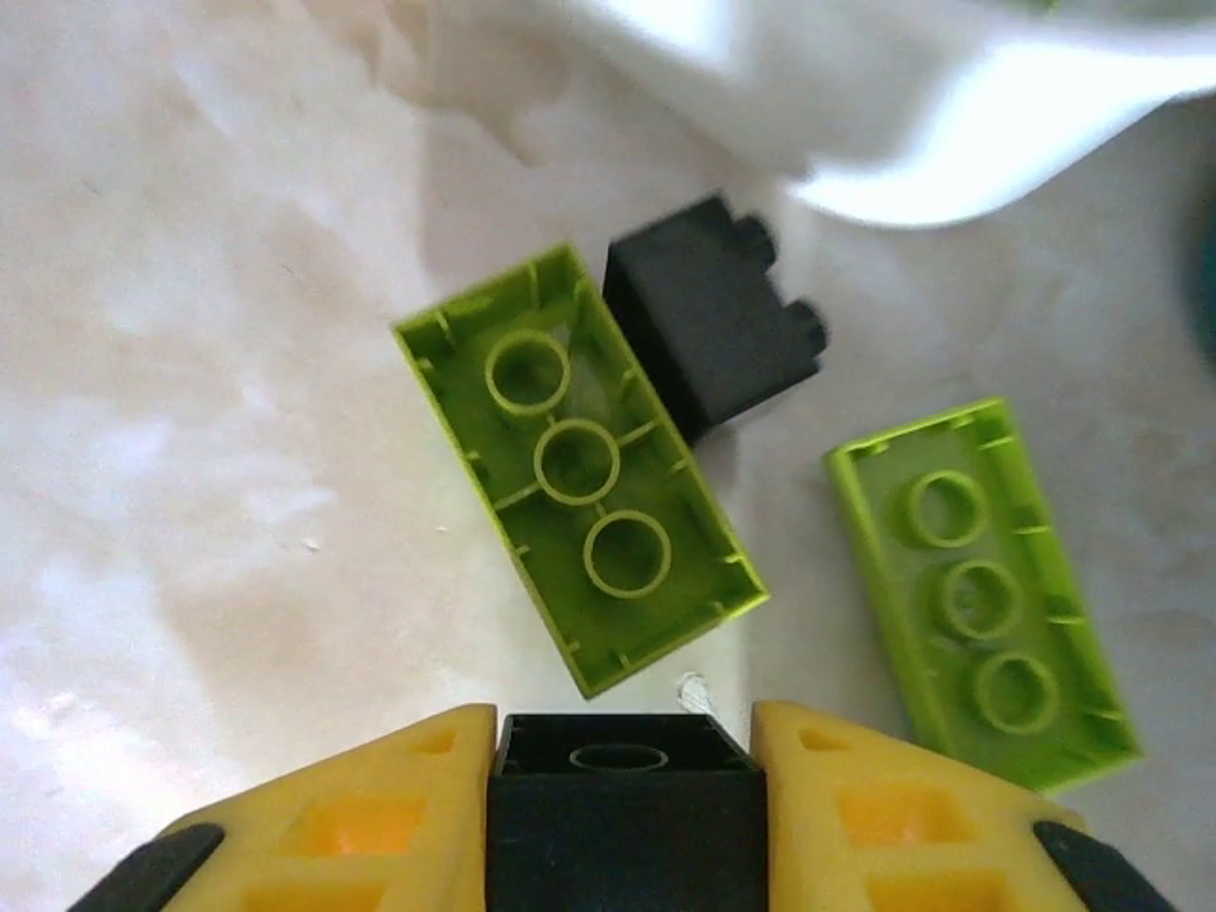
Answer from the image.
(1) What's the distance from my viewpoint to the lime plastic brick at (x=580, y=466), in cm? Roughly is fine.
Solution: around 12 centimetres
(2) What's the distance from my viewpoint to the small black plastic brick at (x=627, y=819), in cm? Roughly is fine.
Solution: around 7 centimetres
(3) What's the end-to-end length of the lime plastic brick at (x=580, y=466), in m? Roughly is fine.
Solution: around 0.06 metres
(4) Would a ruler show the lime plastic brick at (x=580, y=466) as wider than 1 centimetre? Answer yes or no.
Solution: yes
